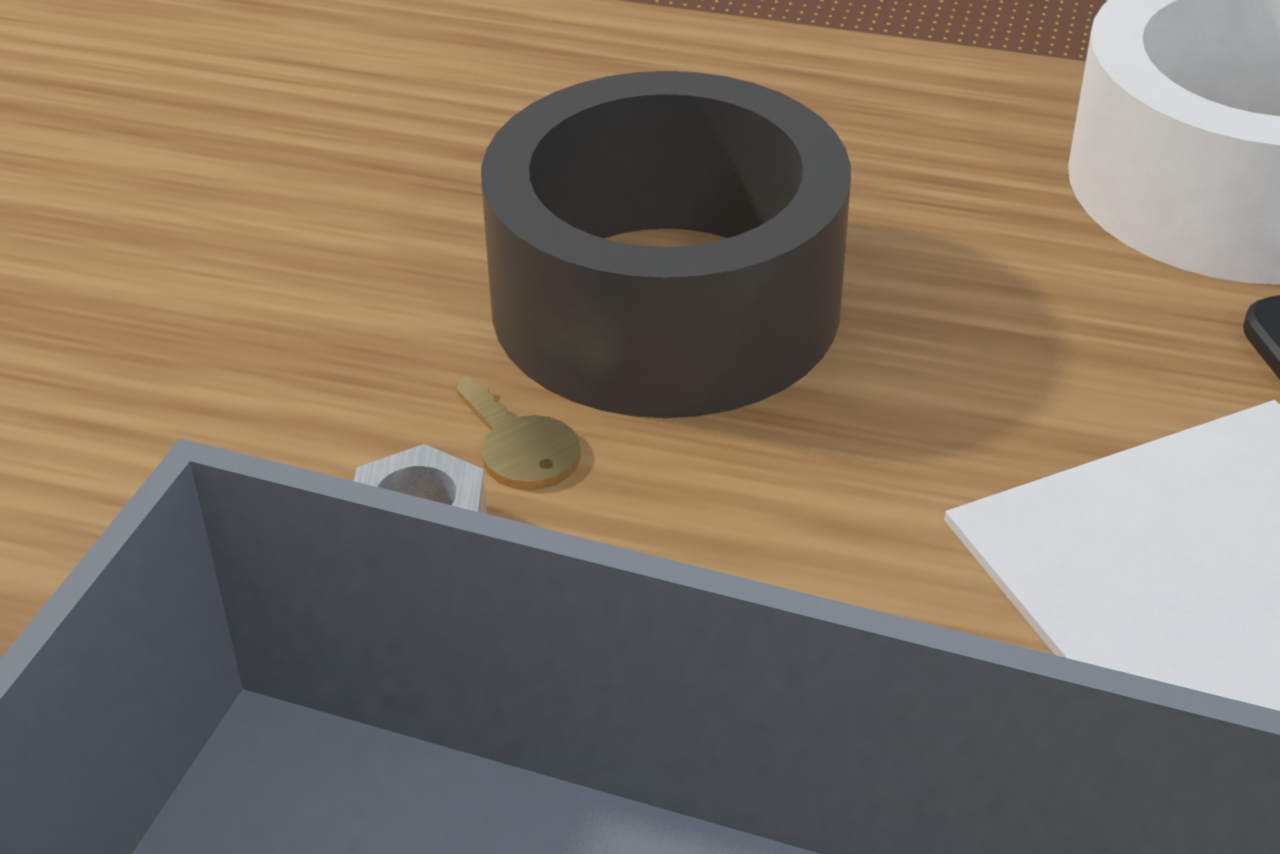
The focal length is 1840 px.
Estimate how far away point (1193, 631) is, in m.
0.440
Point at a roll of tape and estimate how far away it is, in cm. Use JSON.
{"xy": [675, 298], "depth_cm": 47.7}
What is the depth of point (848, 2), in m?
2.052
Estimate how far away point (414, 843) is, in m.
0.396
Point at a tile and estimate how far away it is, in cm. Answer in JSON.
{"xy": [1151, 557], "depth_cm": 45.8}
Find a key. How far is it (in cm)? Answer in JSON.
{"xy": [521, 443], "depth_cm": 49.2}
